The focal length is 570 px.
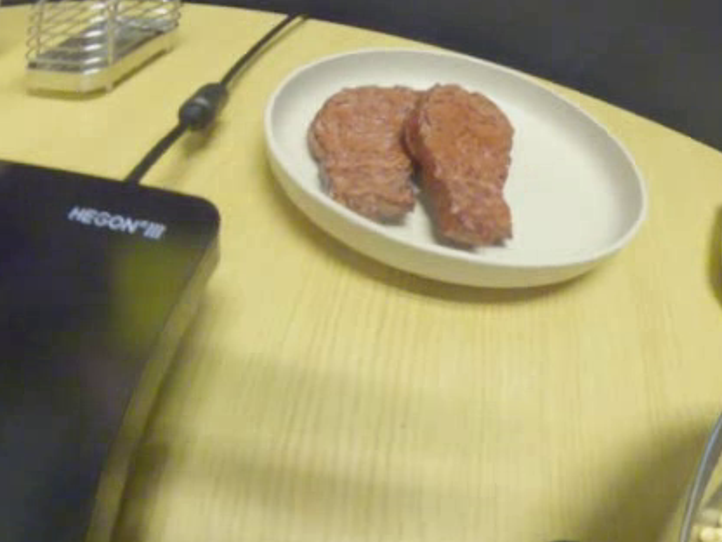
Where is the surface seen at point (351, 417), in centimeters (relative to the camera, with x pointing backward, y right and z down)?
(-20.7, -0.6, 6.2)

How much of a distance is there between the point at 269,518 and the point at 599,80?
51.7 cm

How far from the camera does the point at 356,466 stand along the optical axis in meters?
0.192

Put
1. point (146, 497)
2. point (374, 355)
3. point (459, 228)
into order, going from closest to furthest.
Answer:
point (146, 497)
point (374, 355)
point (459, 228)

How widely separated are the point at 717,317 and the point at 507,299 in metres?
0.143

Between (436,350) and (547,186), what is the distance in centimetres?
16.6

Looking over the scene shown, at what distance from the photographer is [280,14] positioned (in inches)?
19.28

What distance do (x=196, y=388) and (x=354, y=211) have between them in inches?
4.60

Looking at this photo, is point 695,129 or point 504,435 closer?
point 504,435

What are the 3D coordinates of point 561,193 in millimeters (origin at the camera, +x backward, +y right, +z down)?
(-334, 124, -58)

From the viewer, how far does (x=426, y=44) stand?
0.496 meters

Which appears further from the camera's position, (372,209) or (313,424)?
(372,209)

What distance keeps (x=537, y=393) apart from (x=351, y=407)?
0.082 m

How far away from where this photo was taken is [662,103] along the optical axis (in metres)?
0.490

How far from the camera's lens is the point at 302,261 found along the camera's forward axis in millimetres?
264

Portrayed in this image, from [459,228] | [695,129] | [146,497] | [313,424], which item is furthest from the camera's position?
[695,129]

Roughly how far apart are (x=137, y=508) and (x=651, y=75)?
0.565 meters

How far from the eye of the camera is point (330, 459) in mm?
193

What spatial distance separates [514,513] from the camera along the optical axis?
182 mm

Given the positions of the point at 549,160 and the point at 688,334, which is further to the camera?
the point at 549,160

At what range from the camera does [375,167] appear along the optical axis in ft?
0.940

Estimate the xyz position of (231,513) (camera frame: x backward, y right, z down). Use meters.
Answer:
(-0.173, -0.051, 0.089)

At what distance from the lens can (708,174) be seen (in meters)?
0.427
